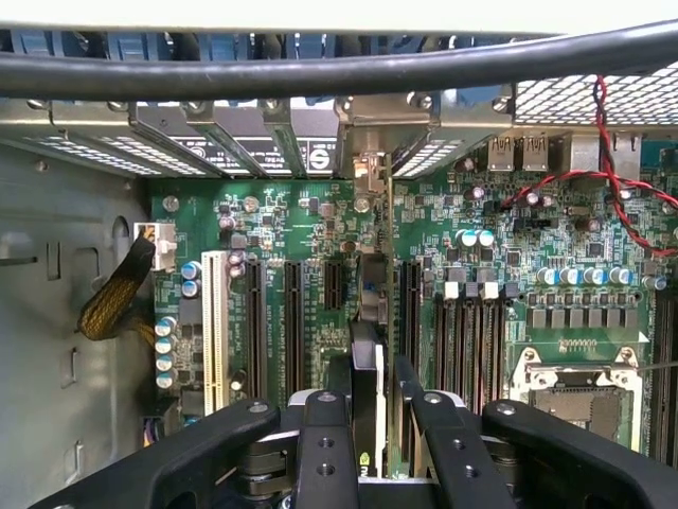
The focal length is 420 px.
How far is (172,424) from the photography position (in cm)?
21.2

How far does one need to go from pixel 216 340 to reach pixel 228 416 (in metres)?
0.116

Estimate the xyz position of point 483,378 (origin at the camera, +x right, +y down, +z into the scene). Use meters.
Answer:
(0.079, 0.065, 0.226)

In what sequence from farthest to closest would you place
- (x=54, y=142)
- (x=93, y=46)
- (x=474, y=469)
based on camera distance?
(x=54, y=142)
(x=93, y=46)
(x=474, y=469)

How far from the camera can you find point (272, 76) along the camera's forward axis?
0.249ft

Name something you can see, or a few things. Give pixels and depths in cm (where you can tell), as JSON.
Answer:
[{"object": "processor socket", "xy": [577, 399], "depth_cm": 23.0}, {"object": "thick black cable", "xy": [339, 69]}, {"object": "gpu", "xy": [367, 318]}]

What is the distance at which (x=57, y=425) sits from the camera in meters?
0.156

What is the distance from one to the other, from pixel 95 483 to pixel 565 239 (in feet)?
0.763

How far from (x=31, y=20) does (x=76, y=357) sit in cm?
14.1

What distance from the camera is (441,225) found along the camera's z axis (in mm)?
224

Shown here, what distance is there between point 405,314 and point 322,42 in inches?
6.09

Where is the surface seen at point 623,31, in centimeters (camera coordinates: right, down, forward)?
(4.7, -3.8, 6.8)

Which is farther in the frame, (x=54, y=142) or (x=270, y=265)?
(x=270, y=265)

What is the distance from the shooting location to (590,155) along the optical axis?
19.6 centimetres

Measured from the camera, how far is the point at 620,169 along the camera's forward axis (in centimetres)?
19.5

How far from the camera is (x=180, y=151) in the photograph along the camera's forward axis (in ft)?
0.493

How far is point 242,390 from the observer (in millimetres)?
222
